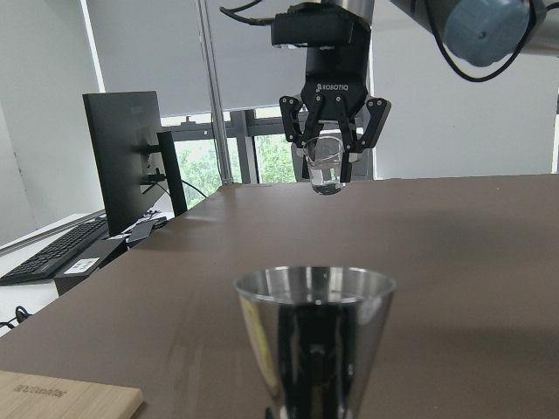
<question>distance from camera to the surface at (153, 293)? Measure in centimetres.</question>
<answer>70.4 centimetres.</answer>
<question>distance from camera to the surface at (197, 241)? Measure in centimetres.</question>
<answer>92.9 centimetres.</answer>
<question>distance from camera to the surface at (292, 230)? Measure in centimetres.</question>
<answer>93.6 centimetres.</answer>
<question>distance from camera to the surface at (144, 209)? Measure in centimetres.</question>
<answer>109.2 centimetres.</answer>
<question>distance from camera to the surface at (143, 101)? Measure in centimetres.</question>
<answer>115.5 centimetres.</answer>
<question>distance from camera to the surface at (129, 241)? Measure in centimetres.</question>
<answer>111.8 centimetres.</answer>
